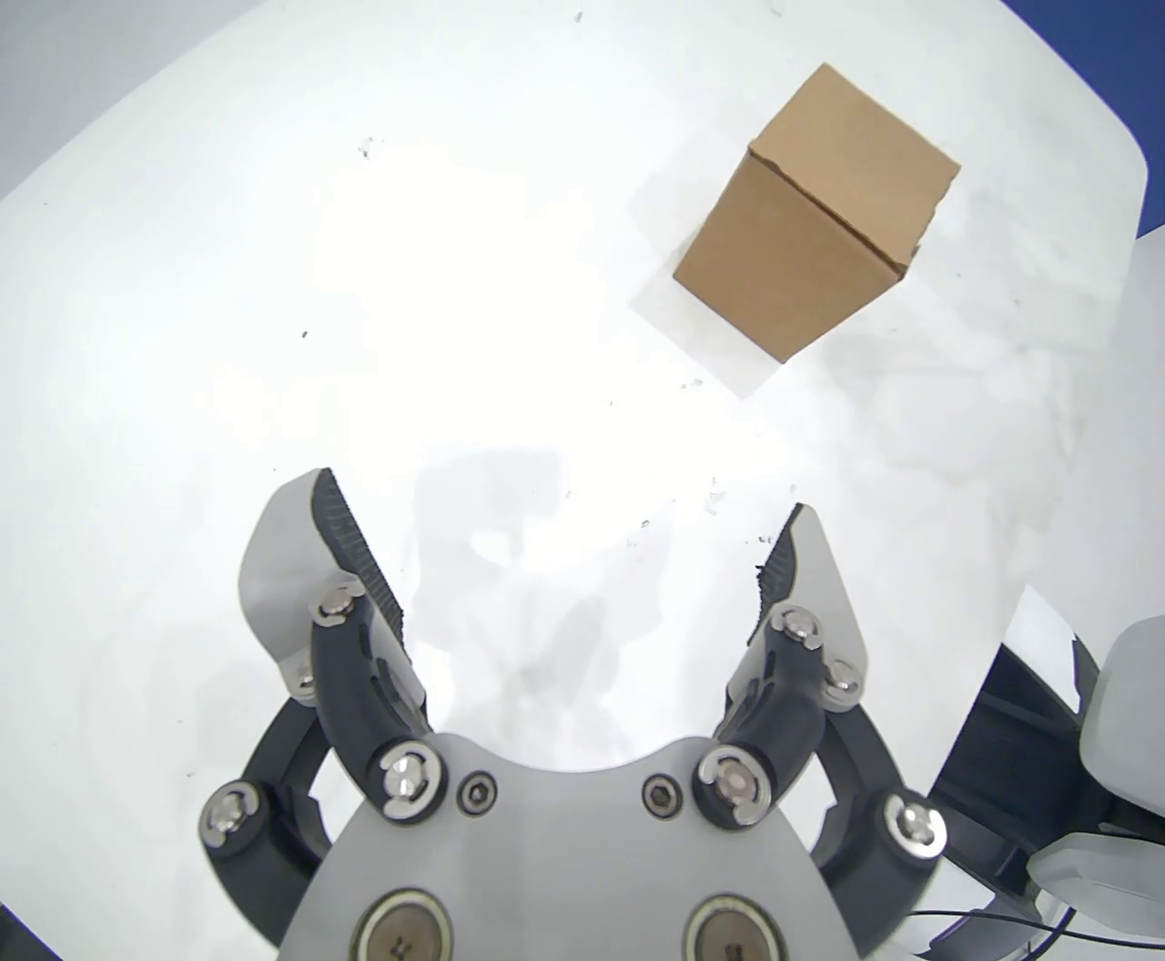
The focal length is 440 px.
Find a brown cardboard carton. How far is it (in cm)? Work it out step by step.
Pixel: (819, 221)
Endpoints: (740, 162), (894, 282)
Size in the image = sqrt((894 - 740)**2 + (282 - 162)**2) = 195 px
Physical size ~ 8.0 cm
Distance = focal length * physical size / size in the image = 440 * 8.0 / 195 = 18.1 cm
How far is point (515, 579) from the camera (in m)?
0.206
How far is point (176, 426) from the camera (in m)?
0.191
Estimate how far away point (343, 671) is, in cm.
6.8
